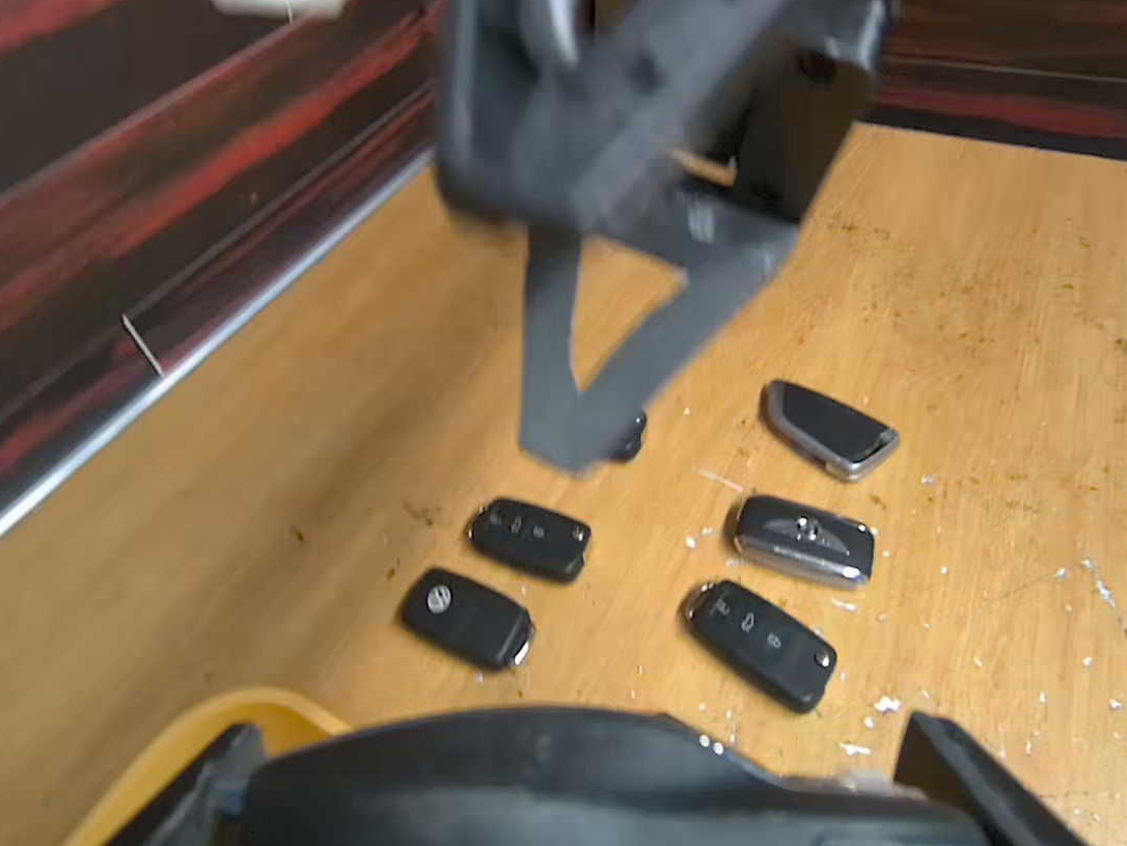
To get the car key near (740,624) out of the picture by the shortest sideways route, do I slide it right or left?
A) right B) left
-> A
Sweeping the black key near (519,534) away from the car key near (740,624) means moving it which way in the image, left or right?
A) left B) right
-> A
